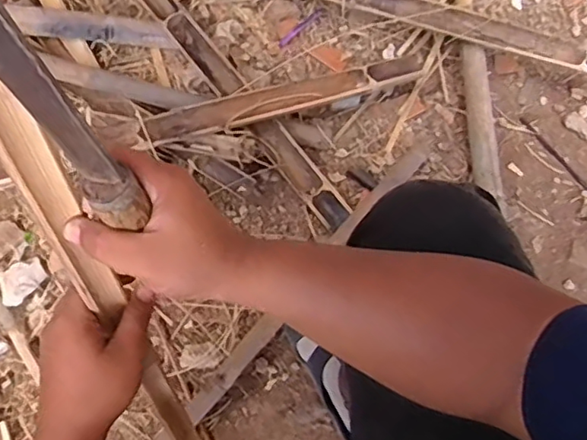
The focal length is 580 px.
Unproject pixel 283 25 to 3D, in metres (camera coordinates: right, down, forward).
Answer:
(-0.020, -0.383, 1.145)

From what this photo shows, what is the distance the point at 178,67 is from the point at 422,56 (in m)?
0.472

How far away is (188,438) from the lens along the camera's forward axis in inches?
27.96

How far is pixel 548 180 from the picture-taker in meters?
1.077

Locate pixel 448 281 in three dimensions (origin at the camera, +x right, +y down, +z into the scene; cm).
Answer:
(10.5, 4.2, 39.5)

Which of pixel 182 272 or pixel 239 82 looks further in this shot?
pixel 239 82

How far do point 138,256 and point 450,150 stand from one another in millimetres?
823

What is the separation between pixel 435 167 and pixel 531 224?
195mm

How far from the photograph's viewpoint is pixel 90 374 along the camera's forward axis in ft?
1.430

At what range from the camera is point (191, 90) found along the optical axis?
42.53 inches

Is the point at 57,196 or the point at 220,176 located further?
the point at 220,176

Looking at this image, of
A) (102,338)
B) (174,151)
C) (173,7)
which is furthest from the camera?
(173,7)

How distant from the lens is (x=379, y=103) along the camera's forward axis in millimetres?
1116

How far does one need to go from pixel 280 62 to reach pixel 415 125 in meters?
0.287

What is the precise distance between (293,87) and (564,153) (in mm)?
534

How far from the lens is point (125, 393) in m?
0.446

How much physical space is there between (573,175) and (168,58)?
0.794 meters

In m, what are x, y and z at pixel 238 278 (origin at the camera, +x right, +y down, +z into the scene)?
(-0.037, 0.040, 0.398)

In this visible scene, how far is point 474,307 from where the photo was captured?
1.288 feet

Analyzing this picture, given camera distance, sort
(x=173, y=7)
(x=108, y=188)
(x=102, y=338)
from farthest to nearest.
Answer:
(x=173, y=7) → (x=102, y=338) → (x=108, y=188)

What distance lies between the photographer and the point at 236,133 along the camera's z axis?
0.987 m

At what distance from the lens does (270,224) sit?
1.018 m

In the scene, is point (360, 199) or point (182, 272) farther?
point (360, 199)
